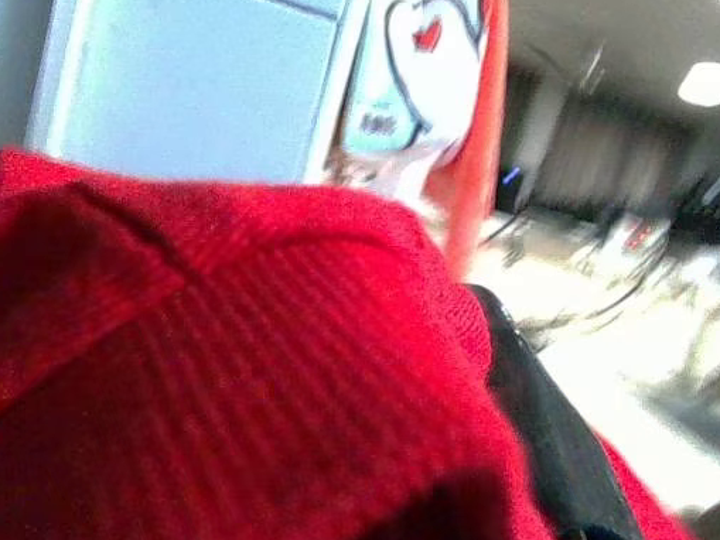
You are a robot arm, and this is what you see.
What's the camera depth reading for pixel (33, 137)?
27.8 cm

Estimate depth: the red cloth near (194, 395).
5.2 cm

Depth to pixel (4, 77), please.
26.7 cm

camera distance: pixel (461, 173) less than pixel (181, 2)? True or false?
False

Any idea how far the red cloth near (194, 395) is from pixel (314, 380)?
1.1 cm

